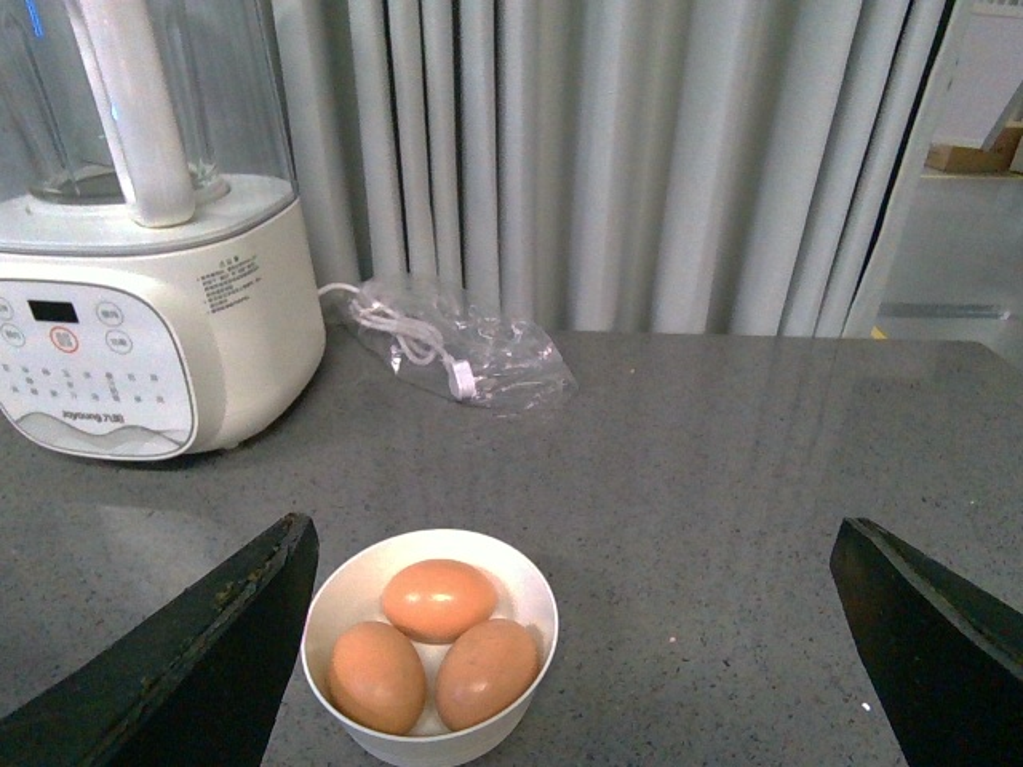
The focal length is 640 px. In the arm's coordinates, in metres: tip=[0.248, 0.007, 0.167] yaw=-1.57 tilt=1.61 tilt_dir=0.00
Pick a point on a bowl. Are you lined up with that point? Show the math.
Bowl: pixel (344, 598)
Spot straight below the gripper: below the image
Offset right in the image ≈ -0.097 m
Offset up in the image ≈ 0.155 m
Image right, in the arm's axes = (cos(yaw), sin(yaw)) = (cos(-1.57), sin(-1.57)) = (0.001, -1.000)
Image up, in the arm's axes = (-sin(yaw), cos(yaw)) = (1.000, 0.001)
Move = offset right × image right + offset up × image up = -0.097 × (0.001, -1.000) + 0.155 × (1.000, 0.001) = (0.155, 0.097) m
Goal = tip + move = (0.248, 0.007) + (0.155, 0.097) = (0.403, 0.104) m
Distance to move = √(0.155² + 0.097²) = 0.183 m
Lined up (within 0.02 m)? 0.183 ≥ 0.02, so no
